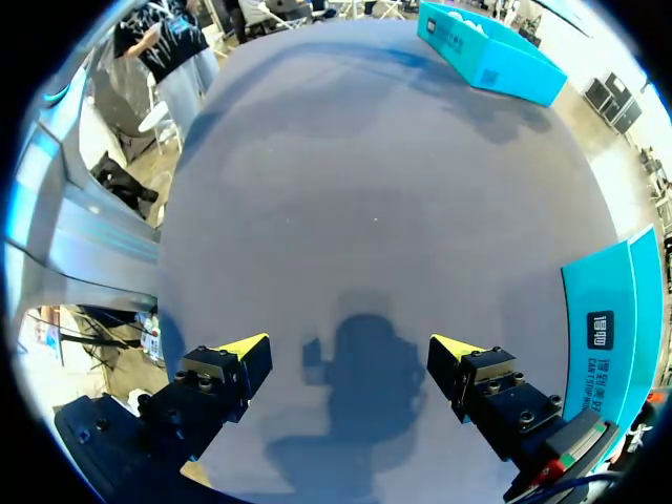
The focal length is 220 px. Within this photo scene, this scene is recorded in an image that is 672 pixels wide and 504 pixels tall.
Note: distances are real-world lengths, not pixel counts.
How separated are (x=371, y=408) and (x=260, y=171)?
1.146 feet

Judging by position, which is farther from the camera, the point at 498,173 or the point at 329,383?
the point at 498,173

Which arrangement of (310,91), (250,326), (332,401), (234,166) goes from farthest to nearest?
(310,91) > (234,166) > (250,326) > (332,401)

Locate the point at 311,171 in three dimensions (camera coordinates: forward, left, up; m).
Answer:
(0.284, 0.054, 0.119)

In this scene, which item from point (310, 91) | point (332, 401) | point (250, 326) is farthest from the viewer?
point (310, 91)

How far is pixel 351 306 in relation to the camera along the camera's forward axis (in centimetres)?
24.0

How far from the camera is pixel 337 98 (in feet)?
1.05

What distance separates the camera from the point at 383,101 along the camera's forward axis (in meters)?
0.31

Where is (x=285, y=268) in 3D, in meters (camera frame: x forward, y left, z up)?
(0.255, 0.078, -0.012)

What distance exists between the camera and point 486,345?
0.712 feet

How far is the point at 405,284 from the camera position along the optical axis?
24.2 centimetres

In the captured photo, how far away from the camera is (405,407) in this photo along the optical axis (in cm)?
20.8

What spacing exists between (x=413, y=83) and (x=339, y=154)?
24.8 centimetres

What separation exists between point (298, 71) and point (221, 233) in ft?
1.32

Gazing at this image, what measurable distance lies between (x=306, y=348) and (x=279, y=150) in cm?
28.1

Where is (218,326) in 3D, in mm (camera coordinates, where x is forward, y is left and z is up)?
(243, 172, -89)

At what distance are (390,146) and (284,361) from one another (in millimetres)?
317

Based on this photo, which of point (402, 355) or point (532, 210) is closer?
point (402, 355)

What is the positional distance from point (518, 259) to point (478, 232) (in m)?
0.07

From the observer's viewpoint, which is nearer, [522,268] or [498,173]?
[522,268]

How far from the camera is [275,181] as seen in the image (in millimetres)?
285

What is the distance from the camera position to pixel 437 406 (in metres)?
0.20

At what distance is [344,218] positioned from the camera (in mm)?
264
